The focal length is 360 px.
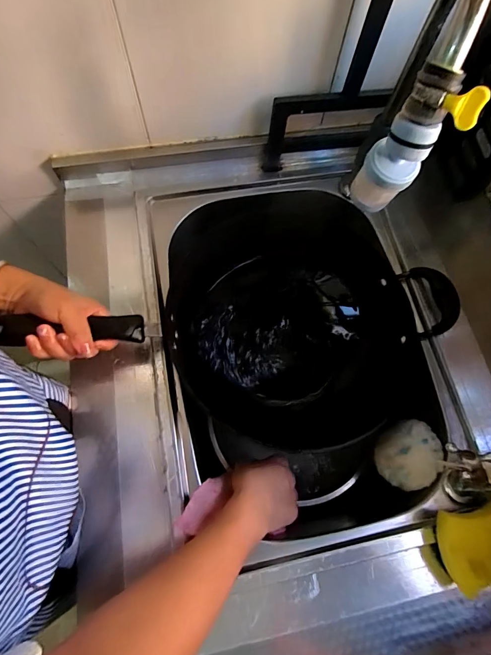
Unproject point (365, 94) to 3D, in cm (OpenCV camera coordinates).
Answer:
(15.4, -29.8, 45.8)

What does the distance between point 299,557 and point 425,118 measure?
418 mm

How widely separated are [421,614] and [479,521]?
0.117 meters

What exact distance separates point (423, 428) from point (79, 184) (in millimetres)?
573

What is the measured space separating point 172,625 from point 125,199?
543mm

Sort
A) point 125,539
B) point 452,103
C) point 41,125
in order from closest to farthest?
point 452,103 < point 41,125 < point 125,539

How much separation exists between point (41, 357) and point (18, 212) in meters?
0.339

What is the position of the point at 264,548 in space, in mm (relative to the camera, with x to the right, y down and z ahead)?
(21, 240, 392)

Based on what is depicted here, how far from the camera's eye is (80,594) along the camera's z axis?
37.9 centimetres

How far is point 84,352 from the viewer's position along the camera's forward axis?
1.225 feet

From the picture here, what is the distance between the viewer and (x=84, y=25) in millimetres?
361

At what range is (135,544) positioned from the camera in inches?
19.50

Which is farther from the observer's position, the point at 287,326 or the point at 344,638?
the point at 287,326

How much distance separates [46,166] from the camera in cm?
50.2

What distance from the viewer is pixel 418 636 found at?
37.2 cm

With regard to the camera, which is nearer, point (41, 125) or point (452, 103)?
point (452, 103)

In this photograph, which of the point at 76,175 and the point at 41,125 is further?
the point at 76,175

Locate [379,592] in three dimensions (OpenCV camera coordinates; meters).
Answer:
(0.142, 0.279, 0.381)

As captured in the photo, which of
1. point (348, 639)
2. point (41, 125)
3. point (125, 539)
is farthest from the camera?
point (125, 539)

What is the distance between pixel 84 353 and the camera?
1.229ft

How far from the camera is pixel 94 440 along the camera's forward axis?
1.480 ft

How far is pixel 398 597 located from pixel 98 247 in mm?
648

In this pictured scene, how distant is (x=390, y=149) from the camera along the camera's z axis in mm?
287
